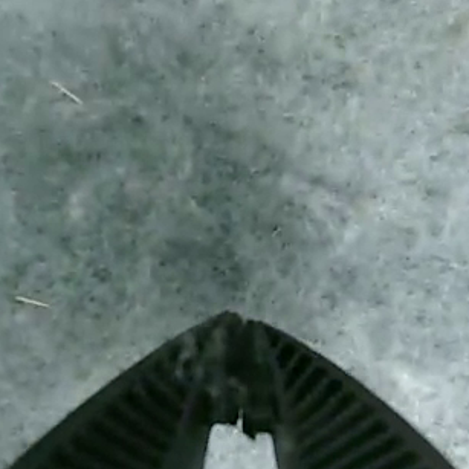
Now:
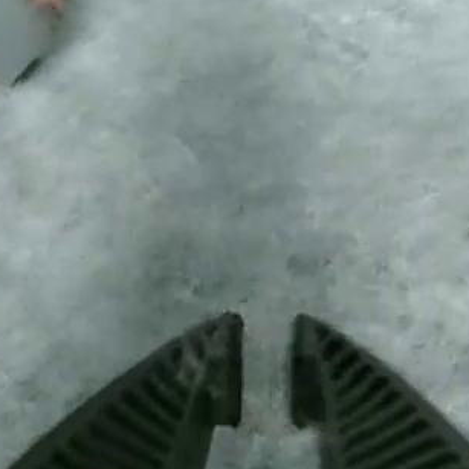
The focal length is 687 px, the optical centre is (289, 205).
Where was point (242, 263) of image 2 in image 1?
out of view
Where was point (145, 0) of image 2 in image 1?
out of view
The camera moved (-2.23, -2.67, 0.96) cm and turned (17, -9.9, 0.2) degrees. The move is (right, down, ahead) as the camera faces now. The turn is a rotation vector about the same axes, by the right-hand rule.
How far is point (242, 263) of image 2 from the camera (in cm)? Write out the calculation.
In image 1: out of view, so can't triangulate
Depth by eye ≈ 18.2 cm
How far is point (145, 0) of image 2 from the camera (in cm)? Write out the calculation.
In image 1: out of view, so can't triangulate
Depth by eye ≈ 22.8 cm
